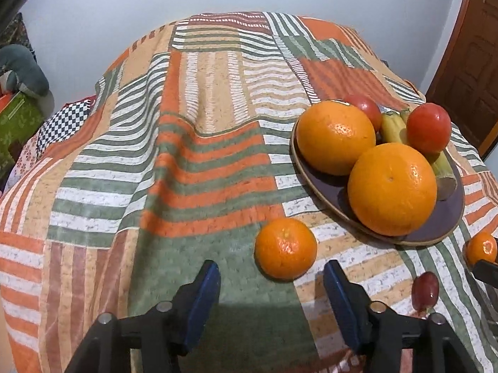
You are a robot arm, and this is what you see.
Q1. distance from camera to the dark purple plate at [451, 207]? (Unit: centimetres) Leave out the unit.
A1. 15.9

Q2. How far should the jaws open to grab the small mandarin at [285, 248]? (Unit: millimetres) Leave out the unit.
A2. 37

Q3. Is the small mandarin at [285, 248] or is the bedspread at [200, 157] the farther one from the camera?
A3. bedspread

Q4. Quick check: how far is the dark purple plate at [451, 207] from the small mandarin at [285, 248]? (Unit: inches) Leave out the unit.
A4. 6.9

